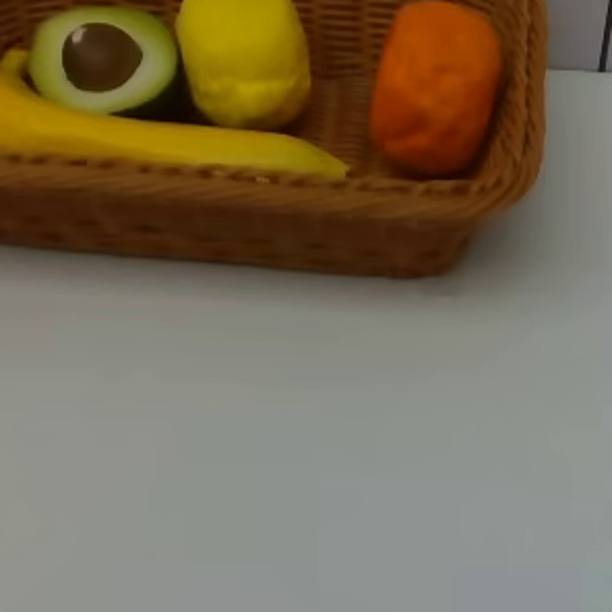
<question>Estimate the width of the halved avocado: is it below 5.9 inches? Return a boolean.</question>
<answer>true</answer>
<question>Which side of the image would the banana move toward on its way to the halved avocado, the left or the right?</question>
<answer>right</answer>
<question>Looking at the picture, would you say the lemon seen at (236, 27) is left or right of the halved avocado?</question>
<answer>right</answer>
